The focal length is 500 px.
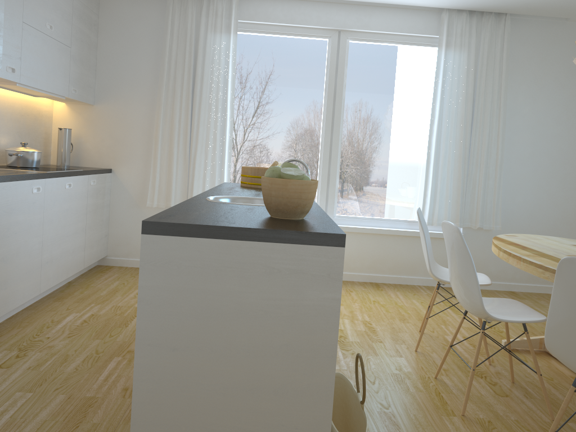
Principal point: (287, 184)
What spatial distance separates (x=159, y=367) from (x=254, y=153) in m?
3.59

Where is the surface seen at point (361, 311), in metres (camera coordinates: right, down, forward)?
(0.59, 1.01, 3.95)

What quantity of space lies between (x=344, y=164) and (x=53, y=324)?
2.96m

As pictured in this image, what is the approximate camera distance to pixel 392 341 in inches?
131

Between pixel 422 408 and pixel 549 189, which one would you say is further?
pixel 549 189

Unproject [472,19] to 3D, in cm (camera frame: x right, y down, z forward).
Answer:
(178, -159, 481)

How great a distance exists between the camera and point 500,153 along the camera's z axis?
15.9 feet

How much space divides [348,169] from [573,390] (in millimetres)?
3311

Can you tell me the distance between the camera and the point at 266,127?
4.95m

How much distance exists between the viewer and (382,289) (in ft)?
15.4

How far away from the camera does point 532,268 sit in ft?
8.35

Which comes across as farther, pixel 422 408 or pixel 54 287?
pixel 54 287

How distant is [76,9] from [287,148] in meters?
2.25

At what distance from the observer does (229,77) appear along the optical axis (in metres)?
4.76

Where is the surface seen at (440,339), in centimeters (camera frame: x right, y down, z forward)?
(105, 106, 342)

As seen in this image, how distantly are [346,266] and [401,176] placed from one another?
1061 mm

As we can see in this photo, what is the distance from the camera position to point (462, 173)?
15.8 feet

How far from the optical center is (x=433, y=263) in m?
3.48

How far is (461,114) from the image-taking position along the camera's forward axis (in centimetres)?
482

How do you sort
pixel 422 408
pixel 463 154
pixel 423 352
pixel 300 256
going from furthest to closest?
pixel 463 154, pixel 423 352, pixel 422 408, pixel 300 256

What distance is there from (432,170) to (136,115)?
2919 millimetres

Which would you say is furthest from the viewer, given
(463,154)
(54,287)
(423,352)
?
(463,154)

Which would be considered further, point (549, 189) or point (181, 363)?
point (549, 189)
